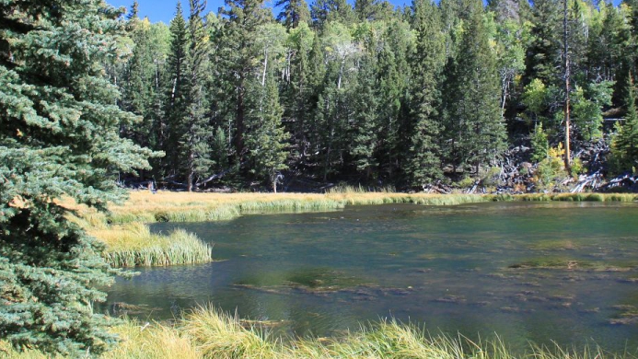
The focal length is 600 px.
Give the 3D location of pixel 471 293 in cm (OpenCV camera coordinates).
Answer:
(347, 255, 1354)

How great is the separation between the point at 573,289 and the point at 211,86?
4920 centimetres

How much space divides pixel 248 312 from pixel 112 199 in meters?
6.21

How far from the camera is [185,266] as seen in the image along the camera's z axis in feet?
60.2

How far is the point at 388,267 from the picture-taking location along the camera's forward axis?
56.5ft

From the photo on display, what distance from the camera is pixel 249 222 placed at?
100 ft

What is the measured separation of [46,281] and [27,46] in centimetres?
257

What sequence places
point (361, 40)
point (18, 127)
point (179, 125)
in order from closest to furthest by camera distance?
1. point (18, 127)
2. point (179, 125)
3. point (361, 40)

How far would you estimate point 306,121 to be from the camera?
61.2 meters

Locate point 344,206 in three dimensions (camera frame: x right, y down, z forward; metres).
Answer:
(1.77, 1.75, 39.89)

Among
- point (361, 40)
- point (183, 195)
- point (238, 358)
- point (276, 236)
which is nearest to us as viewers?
point (238, 358)

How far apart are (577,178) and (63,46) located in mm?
45945

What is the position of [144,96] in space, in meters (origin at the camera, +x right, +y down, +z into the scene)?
(-17.14, -8.34, 60.68)

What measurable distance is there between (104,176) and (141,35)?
67983mm

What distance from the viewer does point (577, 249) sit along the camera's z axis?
61.1 ft

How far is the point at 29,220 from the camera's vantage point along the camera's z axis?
706 cm

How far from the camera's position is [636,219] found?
85.2 ft

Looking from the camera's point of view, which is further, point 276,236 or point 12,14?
point 276,236

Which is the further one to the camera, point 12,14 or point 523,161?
point 523,161

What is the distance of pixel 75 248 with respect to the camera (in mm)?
7081

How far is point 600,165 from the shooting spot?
156 ft

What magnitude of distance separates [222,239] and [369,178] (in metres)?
34.1
